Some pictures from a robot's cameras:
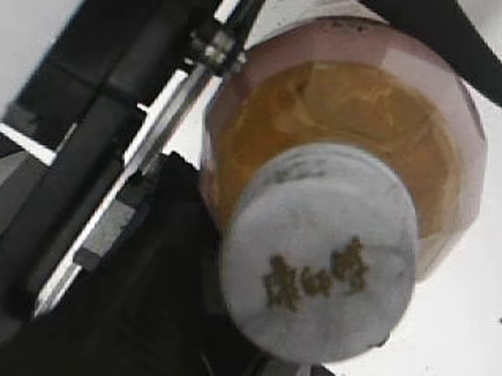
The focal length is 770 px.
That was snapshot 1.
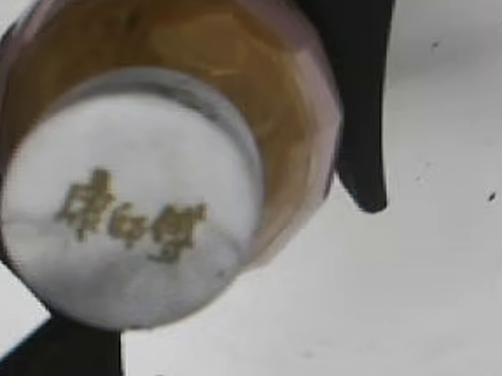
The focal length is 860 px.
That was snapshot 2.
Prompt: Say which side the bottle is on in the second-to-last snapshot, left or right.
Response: right

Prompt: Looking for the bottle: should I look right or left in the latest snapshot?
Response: left

